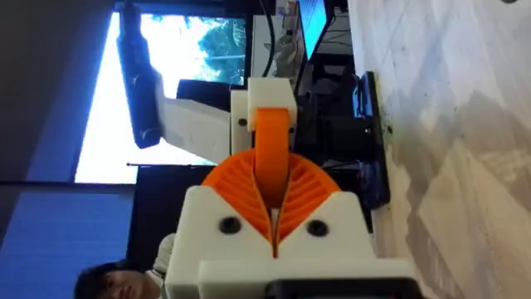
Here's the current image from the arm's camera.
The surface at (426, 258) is 0 mm above the work surface.
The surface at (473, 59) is 0 mm above the work surface.
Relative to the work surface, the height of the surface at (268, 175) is 169 mm.
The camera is 175 mm above the work surface.
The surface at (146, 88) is 286 mm above the work surface.
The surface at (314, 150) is 97 mm above the work surface.
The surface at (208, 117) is 222 mm above the work surface.
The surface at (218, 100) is 216 mm above the work surface.
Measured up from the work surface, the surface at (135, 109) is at 298 mm.
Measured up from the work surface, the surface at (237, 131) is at 190 mm.
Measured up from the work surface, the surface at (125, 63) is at 302 mm.
